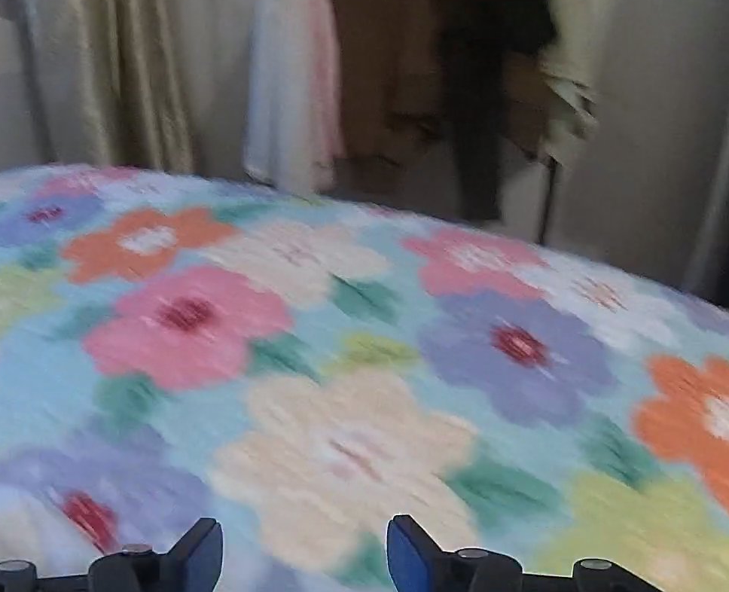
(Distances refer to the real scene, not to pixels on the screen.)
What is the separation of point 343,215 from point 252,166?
1.073 feet

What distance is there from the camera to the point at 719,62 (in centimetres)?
78.3

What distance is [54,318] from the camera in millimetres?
435

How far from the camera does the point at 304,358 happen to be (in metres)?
0.401

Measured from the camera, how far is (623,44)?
2.770 ft

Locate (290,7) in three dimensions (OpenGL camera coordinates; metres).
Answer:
(-0.093, 0.417, -0.732)

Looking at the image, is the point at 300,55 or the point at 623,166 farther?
the point at 623,166

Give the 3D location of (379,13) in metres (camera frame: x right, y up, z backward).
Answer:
(0.030, 0.409, -0.744)

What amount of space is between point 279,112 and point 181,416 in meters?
0.577

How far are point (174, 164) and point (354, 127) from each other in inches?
22.16

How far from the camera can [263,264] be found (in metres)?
0.519

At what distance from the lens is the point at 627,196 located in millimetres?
953

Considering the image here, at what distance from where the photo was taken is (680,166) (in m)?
0.887

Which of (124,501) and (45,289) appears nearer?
(124,501)

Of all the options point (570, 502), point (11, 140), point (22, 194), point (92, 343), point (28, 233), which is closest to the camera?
point (570, 502)

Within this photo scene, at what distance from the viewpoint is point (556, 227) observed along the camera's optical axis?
3.352 ft

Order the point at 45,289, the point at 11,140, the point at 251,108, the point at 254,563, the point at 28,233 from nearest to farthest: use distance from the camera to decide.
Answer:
the point at 254,563, the point at 45,289, the point at 28,233, the point at 251,108, the point at 11,140

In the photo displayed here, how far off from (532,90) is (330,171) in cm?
32.2

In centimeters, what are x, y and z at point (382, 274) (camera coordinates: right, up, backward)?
(1.7, 2.0, -51.2)

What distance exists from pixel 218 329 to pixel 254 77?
0.531m

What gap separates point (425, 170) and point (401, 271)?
1.268ft

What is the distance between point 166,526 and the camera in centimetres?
27.0

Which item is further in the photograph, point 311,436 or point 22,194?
point 22,194
